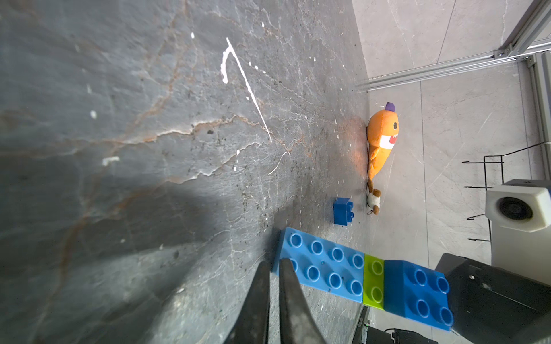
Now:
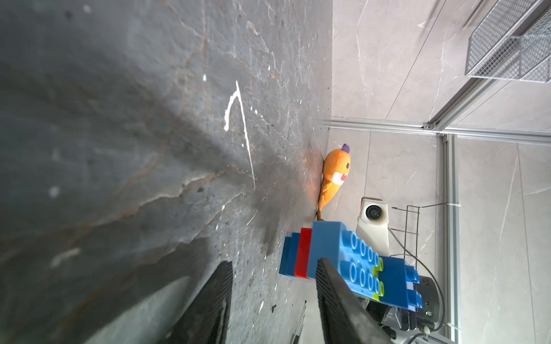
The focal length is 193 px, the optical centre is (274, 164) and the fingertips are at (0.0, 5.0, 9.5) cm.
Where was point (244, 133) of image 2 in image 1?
[246, 87]
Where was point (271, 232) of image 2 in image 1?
[302, 188]
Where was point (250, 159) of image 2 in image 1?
[260, 112]
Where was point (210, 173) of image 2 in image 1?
[216, 119]
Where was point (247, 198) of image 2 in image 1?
[264, 149]
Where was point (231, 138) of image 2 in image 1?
[232, 90]
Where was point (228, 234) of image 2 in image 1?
[249, 177]
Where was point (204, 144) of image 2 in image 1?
[205, 93]
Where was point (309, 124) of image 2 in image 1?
[333, 84]
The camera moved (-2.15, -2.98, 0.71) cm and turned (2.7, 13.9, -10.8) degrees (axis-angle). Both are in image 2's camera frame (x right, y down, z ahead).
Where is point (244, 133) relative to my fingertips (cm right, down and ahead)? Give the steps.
Same point in image 1: (246, 87)
Lens distortion: small
Corrected for the turn = (246, 87) rotated by (-2.7, -13.9, 10.8) degrees = (212, 85)
Shift in y = 85 − 133 = -48 px
Pixels from centre = 85 − 164 = -79 px
Depth = (focal length × move down − pixels from centre × move ahead) / shift = (193 × (-2.98) − (-79) × 0.71) / (-48) = (-575.14 − (-56.09)) / (-48) = -519.05 / (-48) = 10.8 cm
Right of the camera = (x − centre x) × depth / focal length = (244 − 274) × 10.8 / 193 = -1.7 cm
Down from the camera = (y − centre y) × depth / focal length = (133 − 164) × 10.8 / 193 = -1.7 cm
From the fingertips = (right, down, depth) − fingertips = (-1.7, -1.7, 10.8) − (0.0, 5.0, 9.5) = (-1.7, -6.7, 1.3) cm
Between the fingers? no
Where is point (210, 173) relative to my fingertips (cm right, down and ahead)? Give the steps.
Same point in image 1: (216, 119)
Lens distortion: small
Corrected for the turn = (216, 119) rotated by (-2.7, -13.9, 10.8) degrees = (171, 109)
Shift in y = 109 − 173 = -64 px
Pixels from centre = 109 − 164 = -55 px
Depth = (focal length × move down − pixels from centre × move ahead) / shift = (193 × (-2.98) − (-55) × 0.71) / (-64) = (-575.14 − (-39.05)) / (-64) = -536.09 / (-64) = 8.4 cm
Right of the camera = (x − centre x) × depth / focal length = (210 − 274) × 8.4 / 193 = -2.8 cm
Down from the camera = (y − centre y) × depth / focal length = (173 − 164) × 8.4 / 193 = 0.4 cm
From the fingertips = (right, down, depth) − fingertips = (-2.8, 0.4, 8.4) − (0.0, 5.0, 9.5) = (-2.8, -4.6, -1.1) cm
Between the fingers? no
